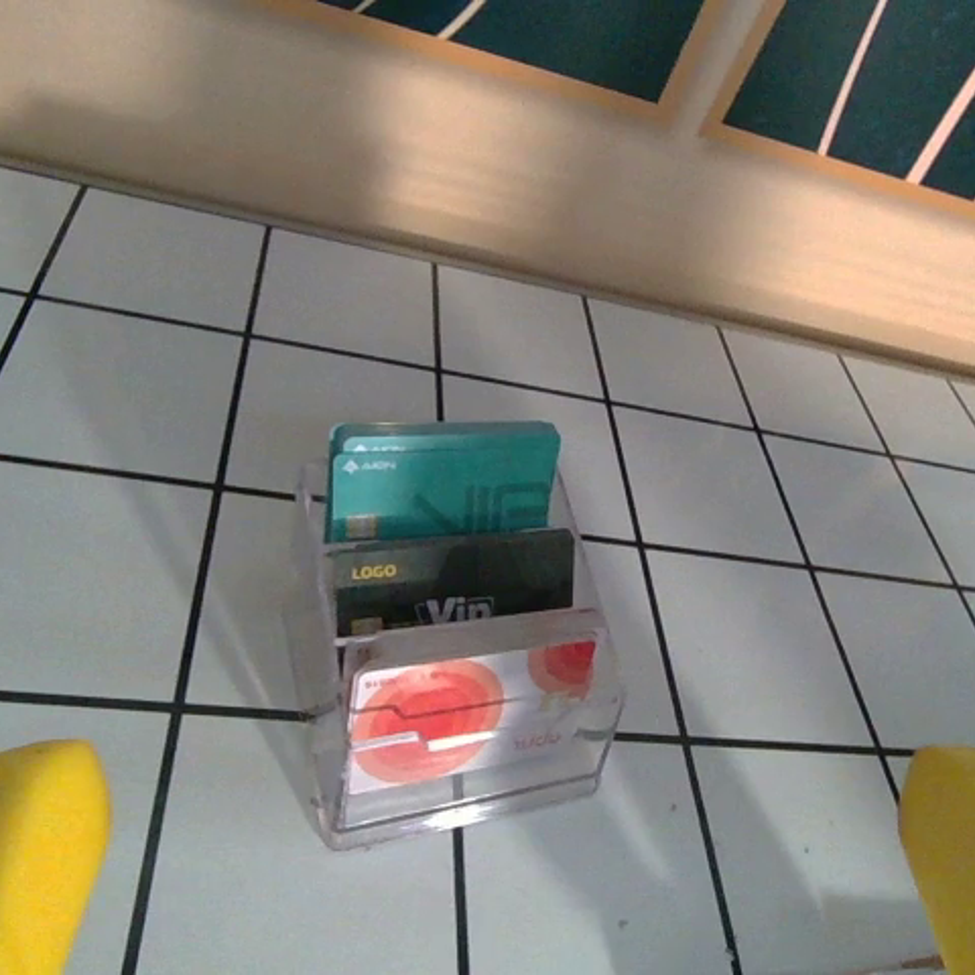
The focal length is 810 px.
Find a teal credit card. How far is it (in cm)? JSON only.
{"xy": [470, 482], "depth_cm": 30.0}
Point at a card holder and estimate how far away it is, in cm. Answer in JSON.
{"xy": [443, 726], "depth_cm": 27.2}
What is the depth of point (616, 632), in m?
0.36
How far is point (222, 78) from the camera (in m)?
0.44
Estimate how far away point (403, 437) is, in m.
0.28
